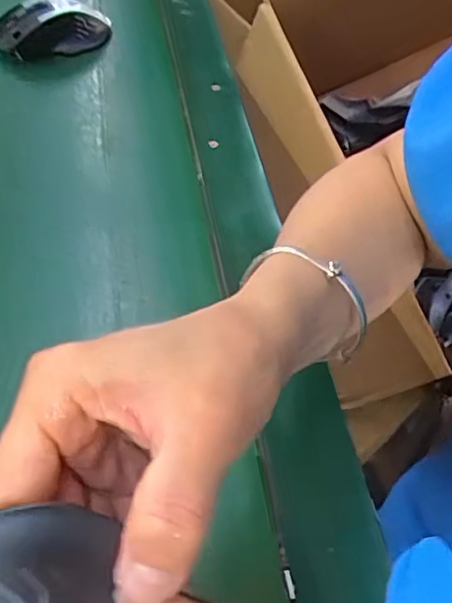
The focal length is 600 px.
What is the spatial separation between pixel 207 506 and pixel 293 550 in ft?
0.533

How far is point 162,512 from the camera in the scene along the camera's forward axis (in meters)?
0.150

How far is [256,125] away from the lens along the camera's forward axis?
1.837ft

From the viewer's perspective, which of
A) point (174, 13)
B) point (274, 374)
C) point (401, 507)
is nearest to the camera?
point (274, 374)

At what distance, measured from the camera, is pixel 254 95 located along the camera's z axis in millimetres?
545

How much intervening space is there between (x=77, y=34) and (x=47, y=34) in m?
0.028

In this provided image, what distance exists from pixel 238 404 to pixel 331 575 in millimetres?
168

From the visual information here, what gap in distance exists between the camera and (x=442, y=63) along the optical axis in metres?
0.290

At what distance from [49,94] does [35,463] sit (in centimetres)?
46.4

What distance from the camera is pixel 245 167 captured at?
0.490 meters

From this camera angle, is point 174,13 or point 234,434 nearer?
point 234,434

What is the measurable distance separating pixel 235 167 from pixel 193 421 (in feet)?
1.178

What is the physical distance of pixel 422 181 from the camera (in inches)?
11.19

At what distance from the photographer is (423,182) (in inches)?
11.18

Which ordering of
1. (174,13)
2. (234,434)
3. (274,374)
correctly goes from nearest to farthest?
(234,434) < (274,374) < (174,13)

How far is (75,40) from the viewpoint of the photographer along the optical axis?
0.592 metres

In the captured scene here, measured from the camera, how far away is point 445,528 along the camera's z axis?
1.289ft

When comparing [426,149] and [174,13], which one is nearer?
[426,149]

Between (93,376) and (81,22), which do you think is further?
(81,22)

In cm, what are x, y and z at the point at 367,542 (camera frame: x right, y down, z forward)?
(7.1, 12.0, 29.6)

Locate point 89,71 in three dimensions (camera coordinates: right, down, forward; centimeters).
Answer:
(-13.1, -22.2, 58.4)

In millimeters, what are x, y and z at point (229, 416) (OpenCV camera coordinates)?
(1, 31, 161)

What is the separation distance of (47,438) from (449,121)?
0.222m
